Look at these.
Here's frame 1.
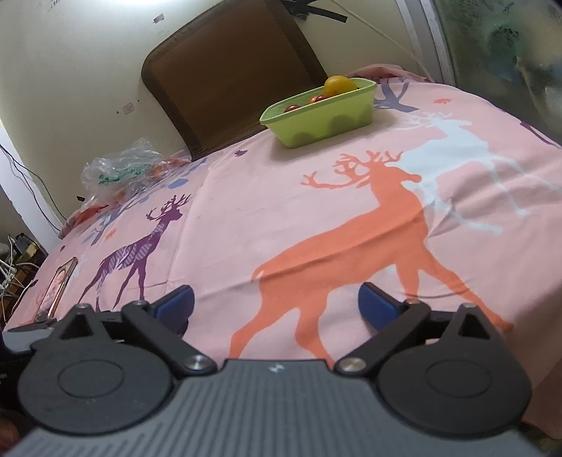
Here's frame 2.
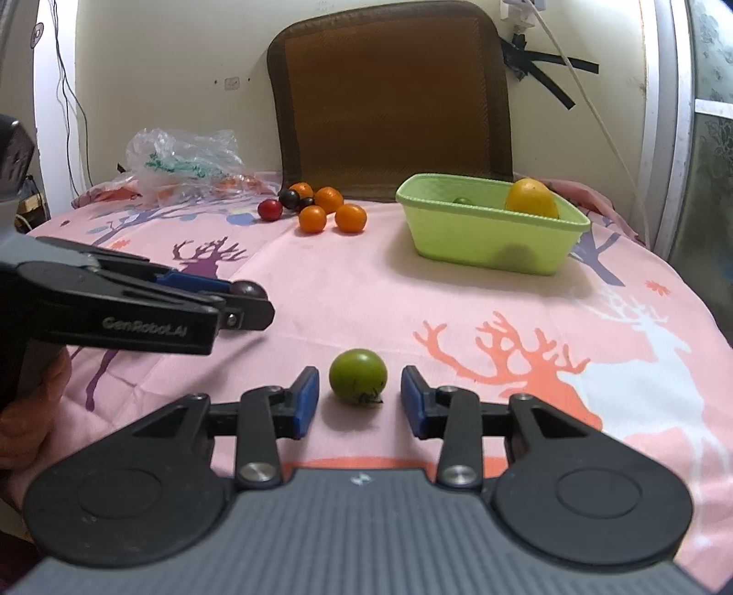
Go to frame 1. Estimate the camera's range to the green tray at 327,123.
It's 32.0 cm away.

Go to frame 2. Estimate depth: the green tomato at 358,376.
The green tomato at 358,376 sits about 13.7 cm away.

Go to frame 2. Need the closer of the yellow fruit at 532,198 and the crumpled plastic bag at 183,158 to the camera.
I'd say the yellow fruit.

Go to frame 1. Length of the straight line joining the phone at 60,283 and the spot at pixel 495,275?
It comes to 56.4 cm.

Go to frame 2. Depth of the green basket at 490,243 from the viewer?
25.5 cm from the camera.

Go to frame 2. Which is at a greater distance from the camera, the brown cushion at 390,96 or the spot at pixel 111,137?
That would be the spot at pixel 111,137.

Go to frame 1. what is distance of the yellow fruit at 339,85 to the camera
It's roughly 36.9 cm from the lens.

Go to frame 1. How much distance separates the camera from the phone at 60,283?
That's 33.9 cm.

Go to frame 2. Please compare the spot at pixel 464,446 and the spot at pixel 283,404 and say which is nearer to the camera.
It looks like the spot at pixel 464,446 is nearer.

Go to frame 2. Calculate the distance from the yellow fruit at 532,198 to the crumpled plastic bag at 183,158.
Straight line: 53.5 cm.

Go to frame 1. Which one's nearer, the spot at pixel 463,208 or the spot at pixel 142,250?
The spot at pixel 463,208, by the look of it.

